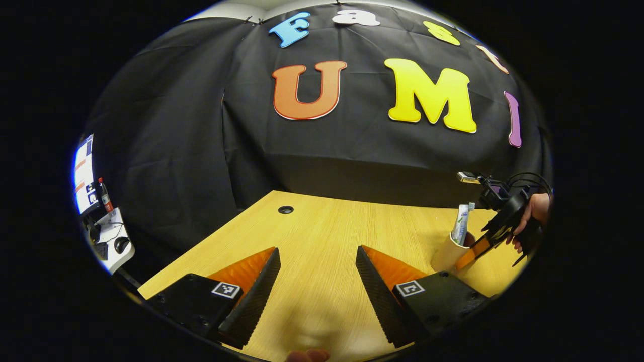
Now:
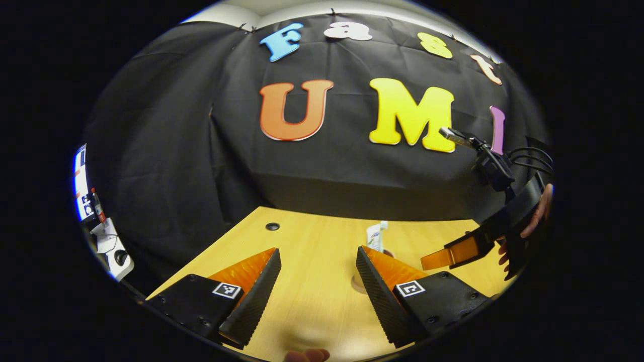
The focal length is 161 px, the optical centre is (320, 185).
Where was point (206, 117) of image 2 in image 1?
[218, 103]
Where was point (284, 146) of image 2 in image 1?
[299, 126]
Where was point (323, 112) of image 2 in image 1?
[339, 90]
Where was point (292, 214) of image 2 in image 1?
[306, 198]
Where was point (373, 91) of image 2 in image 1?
[388, 70]
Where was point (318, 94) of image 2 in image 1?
[332, 73]
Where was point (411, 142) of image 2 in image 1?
[432, 120]
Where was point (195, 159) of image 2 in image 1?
[207, 143]
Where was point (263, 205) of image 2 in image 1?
[276, 188]
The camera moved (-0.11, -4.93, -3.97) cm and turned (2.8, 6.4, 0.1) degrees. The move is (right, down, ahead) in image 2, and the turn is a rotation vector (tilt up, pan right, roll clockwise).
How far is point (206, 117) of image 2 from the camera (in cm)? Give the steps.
Same point in image 1: (218, 103)
Lens distortion: too large to triangulate
Depth by eye ≈ 51.1 cm
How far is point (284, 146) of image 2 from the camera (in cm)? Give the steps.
Same point in image 1: (299, 126)
Lens distortion: too large to triangulate
Depth by eye ≈ 57.6 cm
